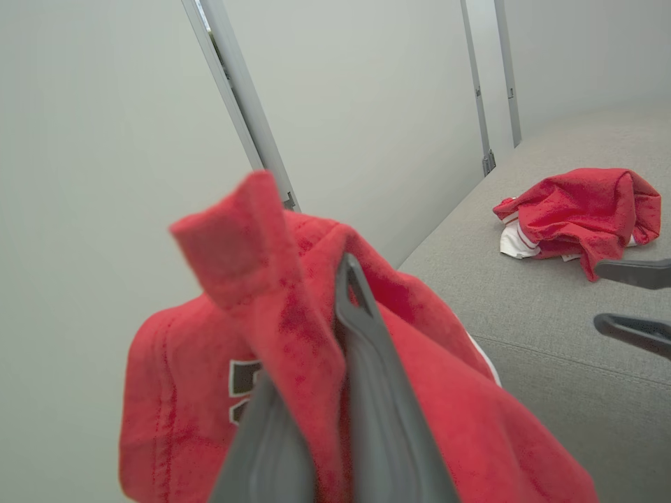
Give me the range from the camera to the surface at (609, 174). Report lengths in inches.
15.5 inches
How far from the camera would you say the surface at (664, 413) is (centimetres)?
30.4 centimetres
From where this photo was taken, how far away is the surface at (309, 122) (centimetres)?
77.5 centimetres
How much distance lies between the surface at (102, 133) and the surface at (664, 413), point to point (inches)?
29.9 inches
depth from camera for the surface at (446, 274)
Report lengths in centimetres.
54.1 centimetres
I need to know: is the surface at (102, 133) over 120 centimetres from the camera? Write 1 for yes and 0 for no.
0
